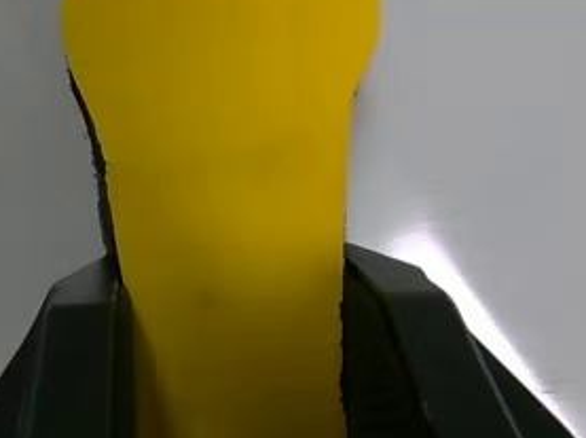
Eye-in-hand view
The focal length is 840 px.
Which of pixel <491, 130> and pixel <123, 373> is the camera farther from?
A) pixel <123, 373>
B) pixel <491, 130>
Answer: B
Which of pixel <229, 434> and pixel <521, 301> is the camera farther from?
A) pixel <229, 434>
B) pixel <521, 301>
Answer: B
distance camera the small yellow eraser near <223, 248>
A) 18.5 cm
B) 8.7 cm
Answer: B
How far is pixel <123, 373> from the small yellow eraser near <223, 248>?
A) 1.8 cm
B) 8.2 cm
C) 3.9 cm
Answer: A
